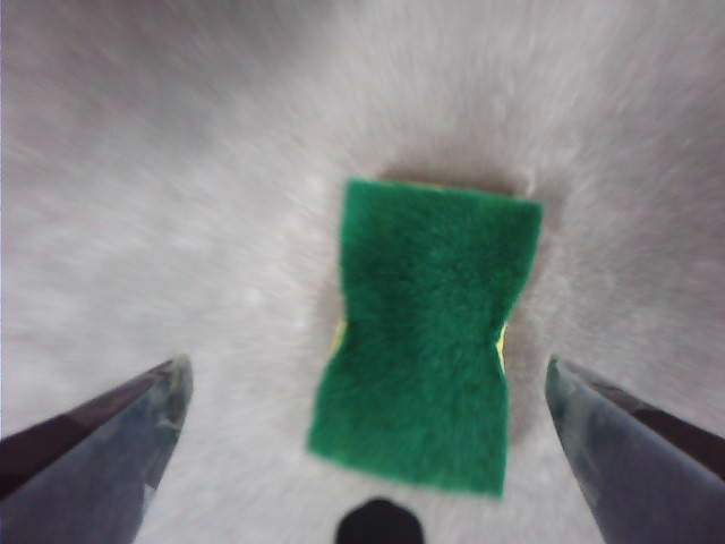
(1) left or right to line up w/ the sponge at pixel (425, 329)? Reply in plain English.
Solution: The sponge at pixel (425, 329)? right.
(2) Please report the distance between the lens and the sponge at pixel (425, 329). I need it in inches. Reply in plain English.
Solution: Depth: 6.7 inches.
